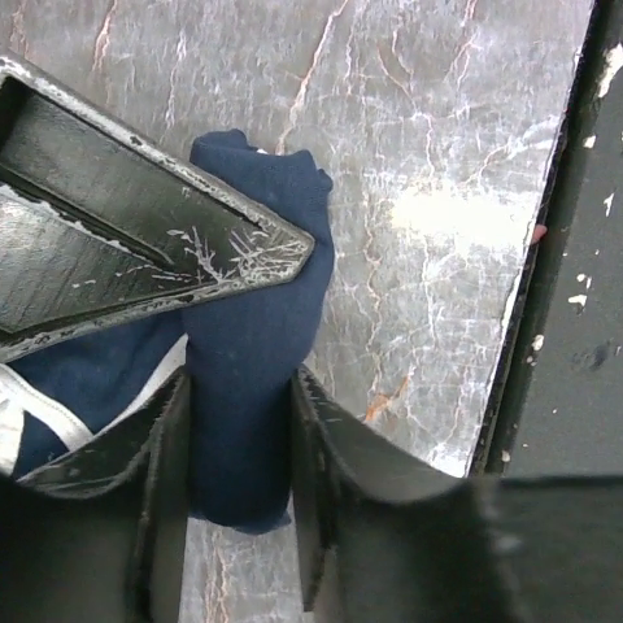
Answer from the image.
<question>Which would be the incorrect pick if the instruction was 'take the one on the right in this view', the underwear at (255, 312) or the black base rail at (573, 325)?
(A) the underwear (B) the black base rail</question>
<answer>A</answer>
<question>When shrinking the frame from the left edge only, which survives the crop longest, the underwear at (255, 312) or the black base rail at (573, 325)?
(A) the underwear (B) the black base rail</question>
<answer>B</answer>
